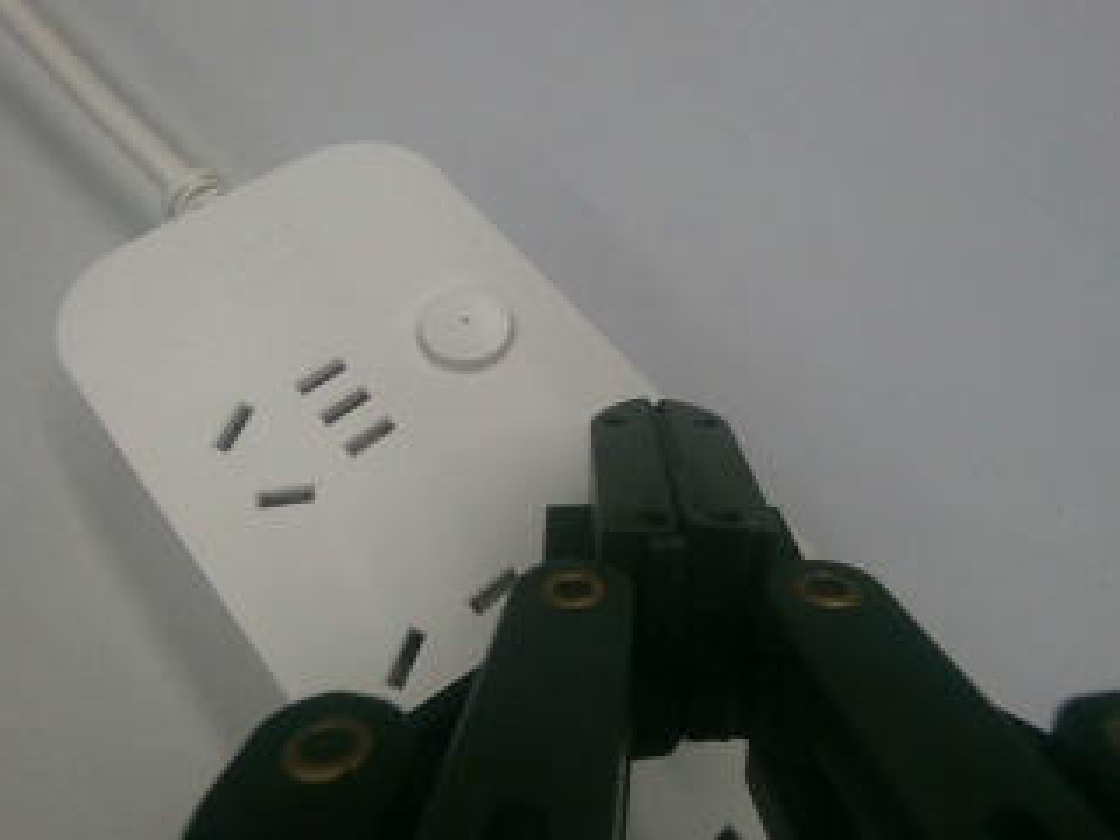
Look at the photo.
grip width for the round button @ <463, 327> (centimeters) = 1.4
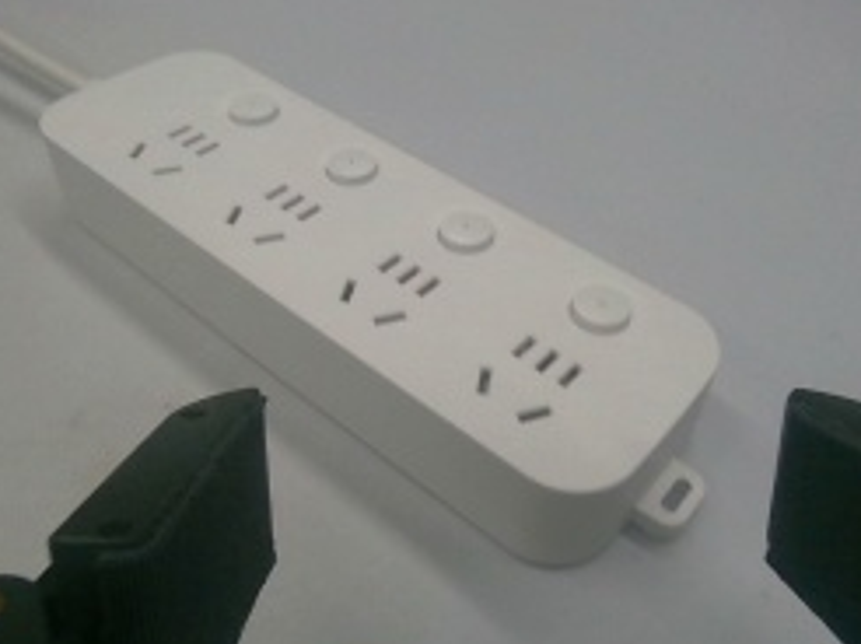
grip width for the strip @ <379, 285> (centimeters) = 7.3
